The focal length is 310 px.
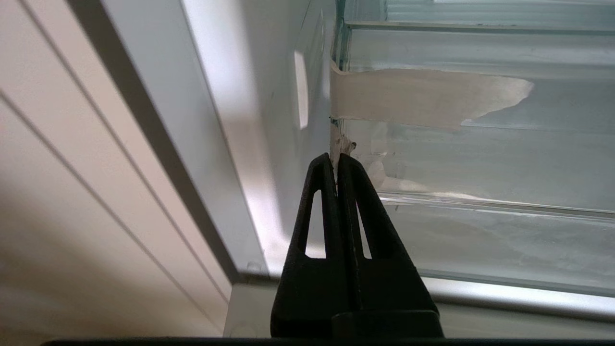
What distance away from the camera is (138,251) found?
30.3cm

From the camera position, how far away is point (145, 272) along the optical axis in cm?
34.5

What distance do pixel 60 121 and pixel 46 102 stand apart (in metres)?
0.01

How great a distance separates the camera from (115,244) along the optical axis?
0.30 metres

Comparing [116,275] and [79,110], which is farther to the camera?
[116,275]

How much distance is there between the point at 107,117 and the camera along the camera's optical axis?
0.18 m

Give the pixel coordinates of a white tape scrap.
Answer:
[422, 98]

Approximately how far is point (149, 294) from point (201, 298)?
7.4 centimetres

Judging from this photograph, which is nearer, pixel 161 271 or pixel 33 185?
pixel 33 185

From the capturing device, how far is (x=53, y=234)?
299 millimetres

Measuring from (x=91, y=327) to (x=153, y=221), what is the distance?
1.783 ft

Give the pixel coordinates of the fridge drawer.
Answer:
[480,158]

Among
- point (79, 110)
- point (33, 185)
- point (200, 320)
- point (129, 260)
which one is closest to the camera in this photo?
point (79, 110)

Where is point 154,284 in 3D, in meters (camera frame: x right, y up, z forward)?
(-0.187, -0.137, 0.372)

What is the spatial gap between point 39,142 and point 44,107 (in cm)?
3.9

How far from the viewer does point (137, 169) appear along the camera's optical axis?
0.684ft

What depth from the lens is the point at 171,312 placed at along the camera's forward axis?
1.492 ft

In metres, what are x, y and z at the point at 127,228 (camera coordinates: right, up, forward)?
(-0.160, -0.051, 0.270)

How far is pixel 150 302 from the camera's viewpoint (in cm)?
43.4
